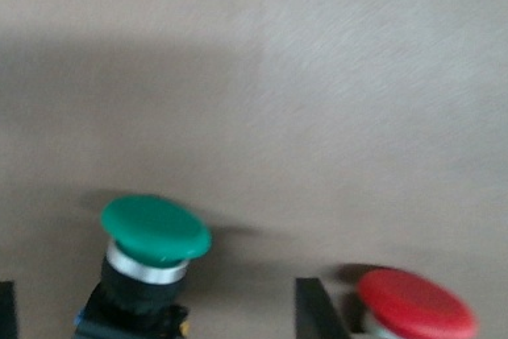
how far do I still have to push forward to be even with the red-capped button at [416, 306]
Use millimeters. 7 millimetres.
Check the distance from my fingertips to the green button at [148, 277]. Use millimeters. 8 millimetres.
side-to-side offset of the red-capped button at [416, 306] from fingertips
Use millimeters. 89 millimetres to the right.
